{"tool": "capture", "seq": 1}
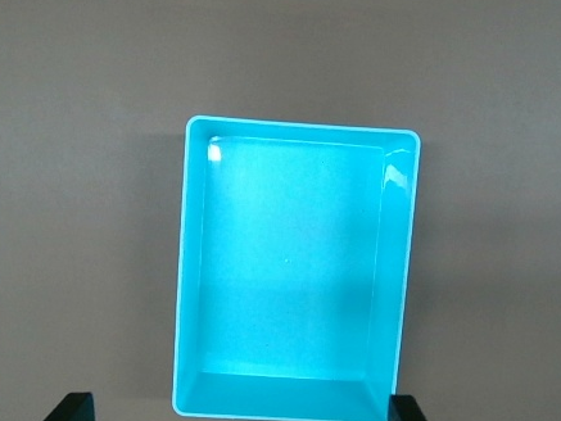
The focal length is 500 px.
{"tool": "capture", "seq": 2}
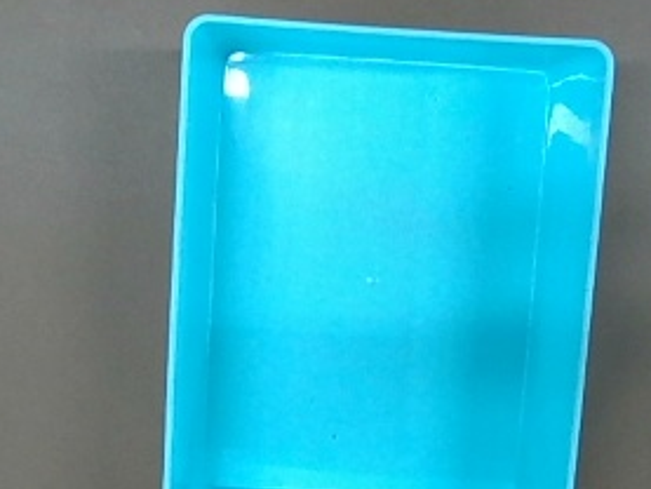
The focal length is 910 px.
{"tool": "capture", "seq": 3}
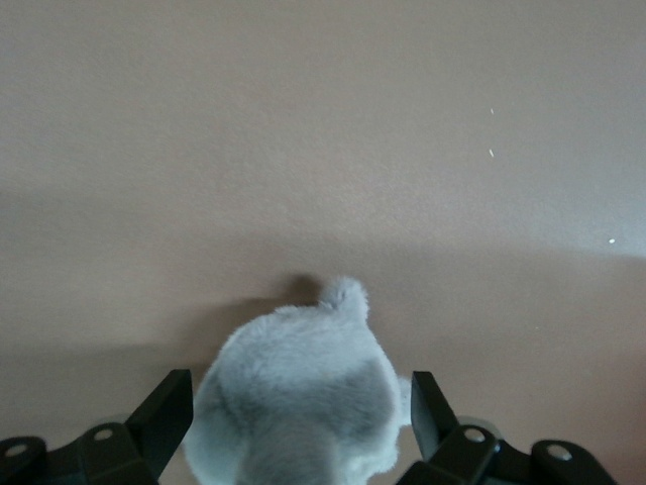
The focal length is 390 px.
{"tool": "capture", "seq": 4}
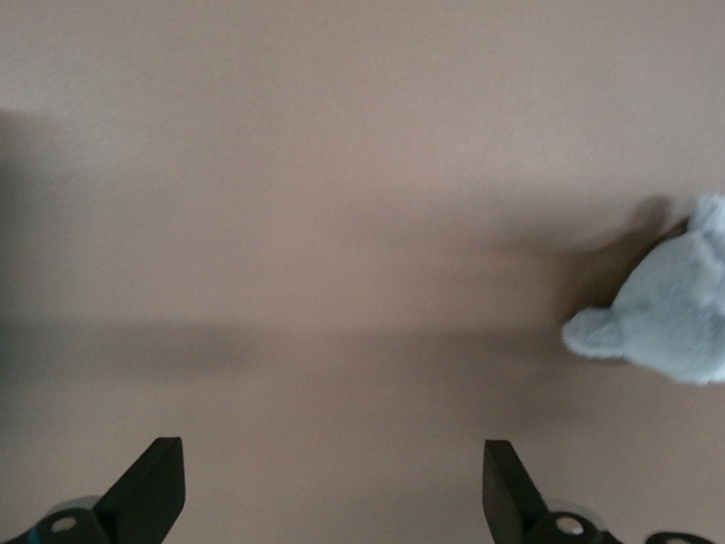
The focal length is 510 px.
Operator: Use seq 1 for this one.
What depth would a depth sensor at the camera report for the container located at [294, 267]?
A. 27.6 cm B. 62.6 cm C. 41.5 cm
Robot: B
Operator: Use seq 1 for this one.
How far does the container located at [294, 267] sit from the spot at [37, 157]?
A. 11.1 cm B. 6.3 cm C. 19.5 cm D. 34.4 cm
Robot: D
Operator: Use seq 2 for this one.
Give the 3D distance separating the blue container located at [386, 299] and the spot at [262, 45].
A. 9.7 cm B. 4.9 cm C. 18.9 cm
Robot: C
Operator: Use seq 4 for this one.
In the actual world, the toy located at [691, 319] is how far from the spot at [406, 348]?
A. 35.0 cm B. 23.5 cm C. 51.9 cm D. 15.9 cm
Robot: D
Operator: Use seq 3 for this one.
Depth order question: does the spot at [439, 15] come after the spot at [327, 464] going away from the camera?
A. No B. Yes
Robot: B
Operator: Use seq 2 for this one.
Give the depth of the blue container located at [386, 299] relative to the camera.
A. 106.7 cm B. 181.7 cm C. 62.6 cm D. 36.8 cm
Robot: C
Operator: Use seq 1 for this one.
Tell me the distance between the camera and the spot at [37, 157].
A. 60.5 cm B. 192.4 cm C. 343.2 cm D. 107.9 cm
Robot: A
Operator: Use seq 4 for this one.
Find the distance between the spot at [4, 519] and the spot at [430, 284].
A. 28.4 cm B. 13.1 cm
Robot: A
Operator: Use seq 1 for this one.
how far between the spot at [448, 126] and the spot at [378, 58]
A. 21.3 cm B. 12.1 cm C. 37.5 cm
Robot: B
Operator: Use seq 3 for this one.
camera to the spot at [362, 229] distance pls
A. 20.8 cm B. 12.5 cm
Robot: A
